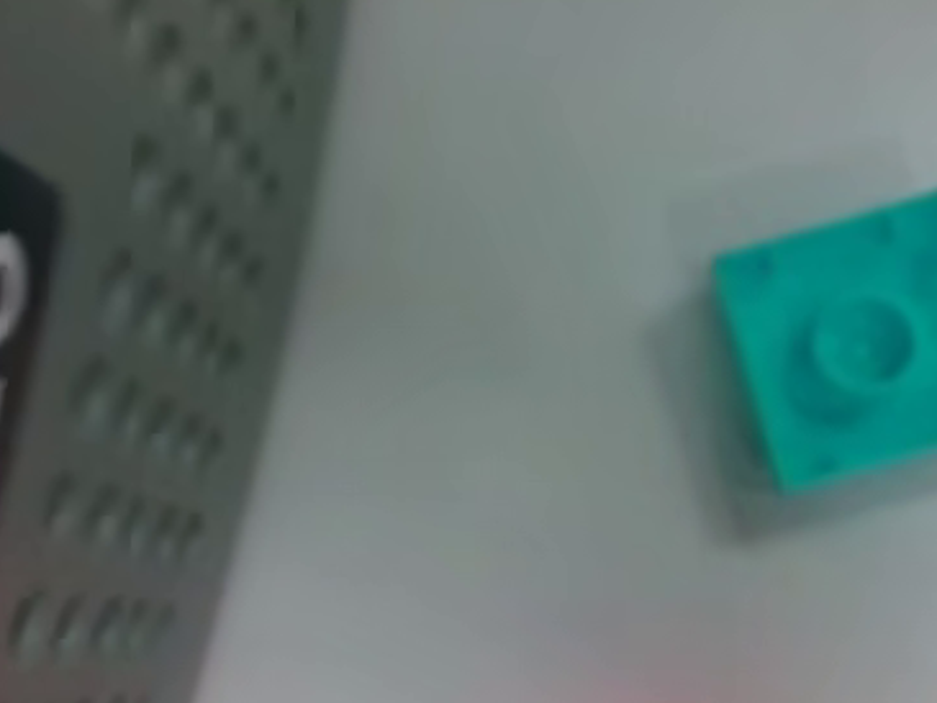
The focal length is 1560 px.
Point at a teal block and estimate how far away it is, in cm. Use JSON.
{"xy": [861, 321], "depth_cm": 20.1}
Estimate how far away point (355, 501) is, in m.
0.21
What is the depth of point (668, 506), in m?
0.21
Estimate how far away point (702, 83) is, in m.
0.21
